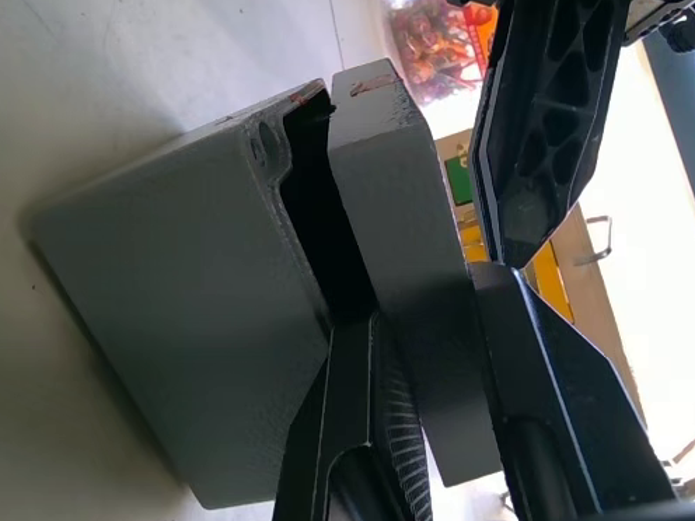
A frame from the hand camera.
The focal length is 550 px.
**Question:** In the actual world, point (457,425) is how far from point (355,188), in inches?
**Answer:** 1.8 in

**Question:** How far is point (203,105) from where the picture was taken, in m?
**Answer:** 0.159 m

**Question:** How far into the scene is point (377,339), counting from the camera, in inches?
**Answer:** 3.2 in

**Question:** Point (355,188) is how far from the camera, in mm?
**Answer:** 81 mm

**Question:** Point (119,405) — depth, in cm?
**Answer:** 10.0 cm

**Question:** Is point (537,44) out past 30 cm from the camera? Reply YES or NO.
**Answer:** NO

